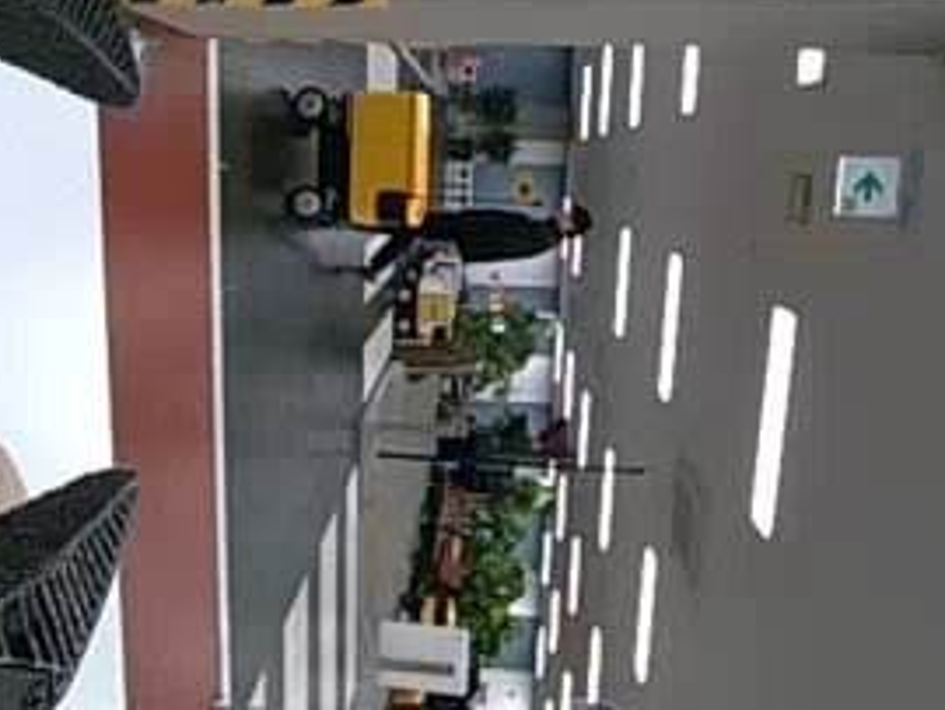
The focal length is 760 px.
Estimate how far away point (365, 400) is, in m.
7.062
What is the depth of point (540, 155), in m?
12.650
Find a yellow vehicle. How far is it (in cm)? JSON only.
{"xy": [369, 194], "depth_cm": 410.1}
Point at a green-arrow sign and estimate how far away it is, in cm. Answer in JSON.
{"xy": [869, 187], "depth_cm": 284.5}
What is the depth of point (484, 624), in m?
10.021
